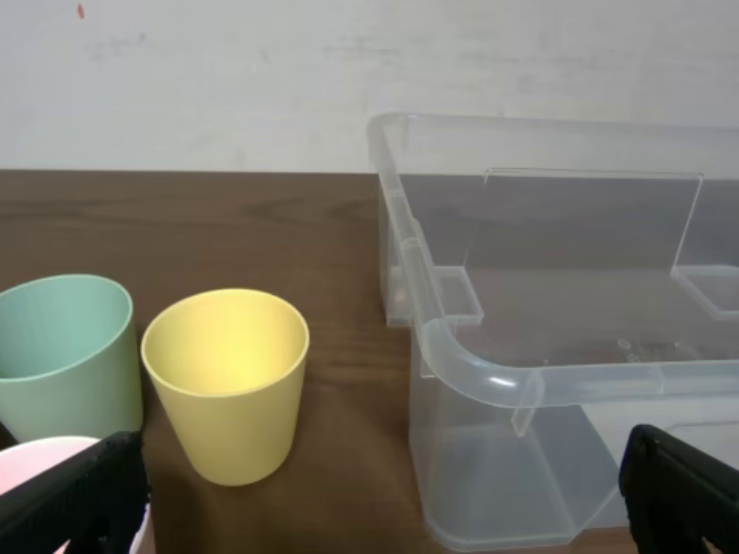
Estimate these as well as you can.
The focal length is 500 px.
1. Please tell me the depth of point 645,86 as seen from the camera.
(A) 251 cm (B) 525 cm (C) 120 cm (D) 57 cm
(D)
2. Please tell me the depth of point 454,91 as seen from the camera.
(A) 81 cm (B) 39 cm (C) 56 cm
(C)
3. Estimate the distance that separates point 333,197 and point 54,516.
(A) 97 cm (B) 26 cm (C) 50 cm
(C)
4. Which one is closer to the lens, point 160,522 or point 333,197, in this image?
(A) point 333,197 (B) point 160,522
(B)
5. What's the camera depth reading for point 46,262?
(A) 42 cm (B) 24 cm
(A)
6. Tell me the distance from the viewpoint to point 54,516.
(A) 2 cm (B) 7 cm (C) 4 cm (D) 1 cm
(B)
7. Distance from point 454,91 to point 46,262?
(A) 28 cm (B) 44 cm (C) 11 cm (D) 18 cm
(B)
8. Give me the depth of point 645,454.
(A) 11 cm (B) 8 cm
(B)
